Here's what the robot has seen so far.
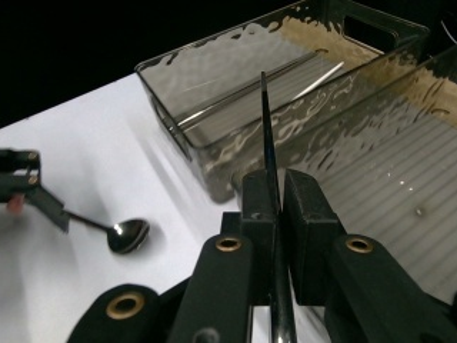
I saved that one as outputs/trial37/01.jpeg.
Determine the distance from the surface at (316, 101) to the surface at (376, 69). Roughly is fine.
7 cm
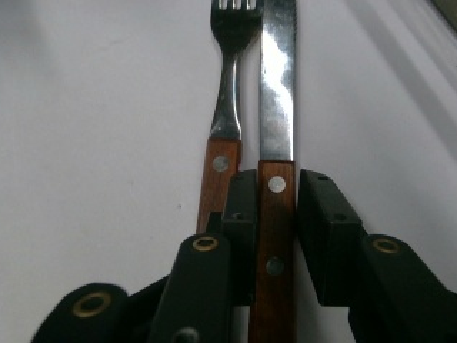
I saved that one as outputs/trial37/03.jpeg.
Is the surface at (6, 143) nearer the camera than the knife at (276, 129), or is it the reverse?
the knife at (276, 129)
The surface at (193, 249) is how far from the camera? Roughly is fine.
7 cm
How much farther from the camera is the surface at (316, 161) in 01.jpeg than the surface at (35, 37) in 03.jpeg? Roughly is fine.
11 cm
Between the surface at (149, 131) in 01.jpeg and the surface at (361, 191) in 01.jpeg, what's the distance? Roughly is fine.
25 cm
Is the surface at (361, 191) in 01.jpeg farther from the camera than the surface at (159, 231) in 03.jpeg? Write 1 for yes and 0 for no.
1
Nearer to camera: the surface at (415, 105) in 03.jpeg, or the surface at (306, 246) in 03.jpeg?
the surface at (306, 246) in 03.jpeg
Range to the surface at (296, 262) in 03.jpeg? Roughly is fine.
9 cm
